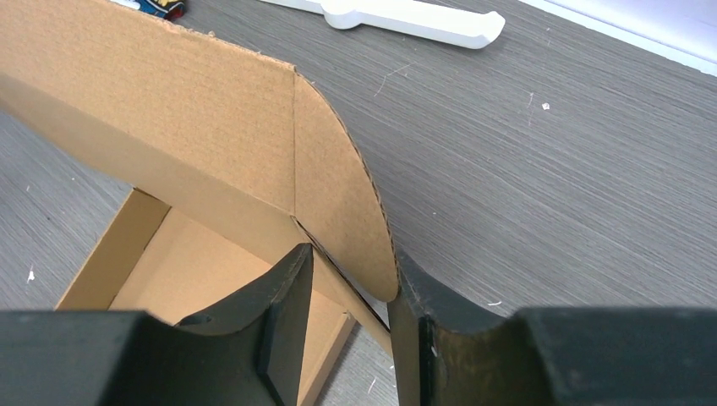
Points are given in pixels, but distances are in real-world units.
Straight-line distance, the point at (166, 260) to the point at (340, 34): 34.1 centimeters.
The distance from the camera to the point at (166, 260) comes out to 41.2 centimeters.
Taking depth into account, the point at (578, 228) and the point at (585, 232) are 0.6 centimeters apart.
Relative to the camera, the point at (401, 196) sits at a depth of 38.2 centimeters.
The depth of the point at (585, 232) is 33.8 centimeters.
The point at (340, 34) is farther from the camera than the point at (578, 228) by 11.2 centimeters.
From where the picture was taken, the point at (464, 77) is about 40.5 centimeters away.
